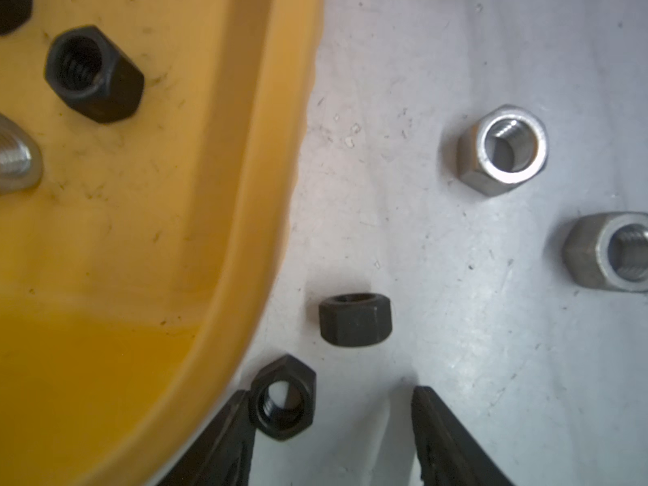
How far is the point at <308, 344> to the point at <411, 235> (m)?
About 0.051 m.
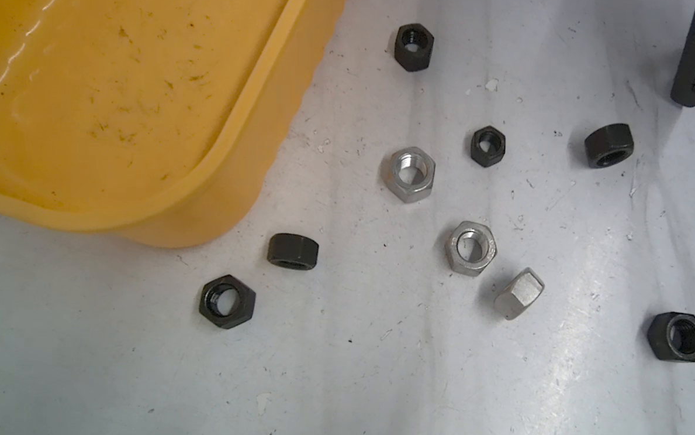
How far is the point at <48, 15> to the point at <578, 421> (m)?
About 0.329 m.
